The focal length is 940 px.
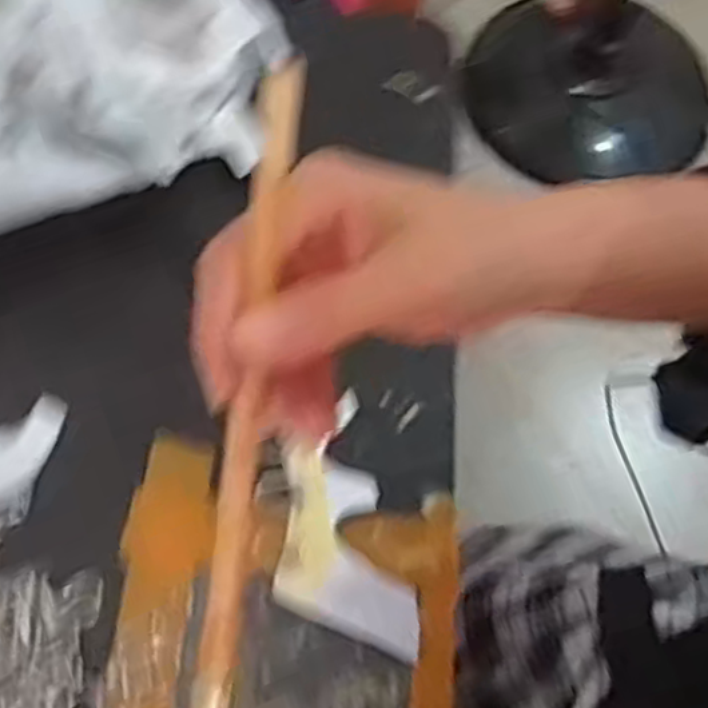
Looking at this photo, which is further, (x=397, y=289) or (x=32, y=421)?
(x=32, y=421)

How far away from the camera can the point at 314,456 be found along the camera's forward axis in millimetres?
624

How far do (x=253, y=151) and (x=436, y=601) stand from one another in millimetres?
330

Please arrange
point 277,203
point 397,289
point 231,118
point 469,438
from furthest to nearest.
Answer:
point 469,438 → point 231,118 → point 397,289 → point 277,203

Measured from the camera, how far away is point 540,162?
1.713 m

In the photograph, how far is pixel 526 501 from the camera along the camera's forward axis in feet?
4.920

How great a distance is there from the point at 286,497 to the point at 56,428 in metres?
0.162

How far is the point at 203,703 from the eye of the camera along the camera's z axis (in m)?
0.330

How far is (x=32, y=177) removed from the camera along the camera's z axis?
0.626 metres

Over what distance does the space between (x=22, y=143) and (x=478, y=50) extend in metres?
1.182

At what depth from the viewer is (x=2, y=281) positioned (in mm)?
696

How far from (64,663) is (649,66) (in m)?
1.377

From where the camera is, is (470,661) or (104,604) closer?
(104,604)

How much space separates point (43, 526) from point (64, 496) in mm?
27

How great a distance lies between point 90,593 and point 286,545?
0.407 ft

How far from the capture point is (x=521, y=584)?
753 mm

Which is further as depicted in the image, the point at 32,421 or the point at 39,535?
the point at 39,535

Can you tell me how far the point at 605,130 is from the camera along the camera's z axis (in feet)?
5.448

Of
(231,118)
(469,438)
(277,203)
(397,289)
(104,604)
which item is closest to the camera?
(277,203)

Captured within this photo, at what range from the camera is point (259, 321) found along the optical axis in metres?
0.284

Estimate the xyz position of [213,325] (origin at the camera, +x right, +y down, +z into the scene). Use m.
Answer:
(-0.042, -0.009, 0.280)

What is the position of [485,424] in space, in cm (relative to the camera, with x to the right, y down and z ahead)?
(20.6, 10.7, 151.2)

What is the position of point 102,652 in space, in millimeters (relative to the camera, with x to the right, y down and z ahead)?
(-153, 180, 589)
